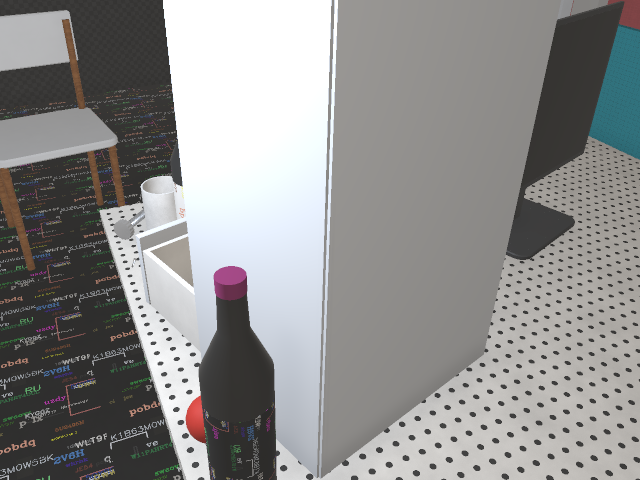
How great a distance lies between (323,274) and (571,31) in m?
0.773

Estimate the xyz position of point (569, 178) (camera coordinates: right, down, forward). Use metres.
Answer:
(0.588, -0.145, 1.439)

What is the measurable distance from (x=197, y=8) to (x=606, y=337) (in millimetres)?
774

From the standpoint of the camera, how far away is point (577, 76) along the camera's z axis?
116.3 centimetres

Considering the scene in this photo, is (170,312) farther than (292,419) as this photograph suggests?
Yes

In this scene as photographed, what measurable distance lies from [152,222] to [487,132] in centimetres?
71.2

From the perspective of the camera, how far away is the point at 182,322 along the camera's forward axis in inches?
35.82

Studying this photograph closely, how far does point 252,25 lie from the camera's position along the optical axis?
52.0cm

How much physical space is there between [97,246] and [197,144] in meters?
2.009

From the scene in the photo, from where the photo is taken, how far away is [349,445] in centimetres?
74.0

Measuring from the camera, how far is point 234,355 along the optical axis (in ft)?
1.896

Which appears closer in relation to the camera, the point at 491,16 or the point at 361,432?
the point at 491,16

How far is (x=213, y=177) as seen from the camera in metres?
0.662

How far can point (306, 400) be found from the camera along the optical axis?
0.678m

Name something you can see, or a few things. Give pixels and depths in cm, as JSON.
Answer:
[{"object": "bottle", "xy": [237, 389], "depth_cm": 58.3}]

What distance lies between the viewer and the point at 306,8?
0.463 meters

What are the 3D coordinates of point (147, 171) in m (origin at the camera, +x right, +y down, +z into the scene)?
(-0.881, -0.350, 3.116)

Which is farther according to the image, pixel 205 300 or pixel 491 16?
pixel 205 300
